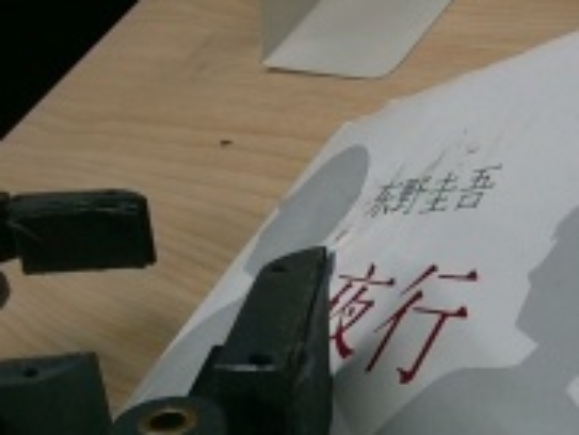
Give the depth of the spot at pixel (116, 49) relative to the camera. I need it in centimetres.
Somewhere near 49.6 cm.
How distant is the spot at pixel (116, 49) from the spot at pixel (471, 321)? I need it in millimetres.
Straight line: 445 mm.
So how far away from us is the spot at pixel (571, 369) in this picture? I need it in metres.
0.074 m from the camera.
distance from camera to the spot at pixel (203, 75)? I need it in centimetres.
Estimated at 38.5 cm.
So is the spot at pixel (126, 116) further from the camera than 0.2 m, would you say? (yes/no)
Yes
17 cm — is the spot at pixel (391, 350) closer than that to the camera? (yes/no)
Yes
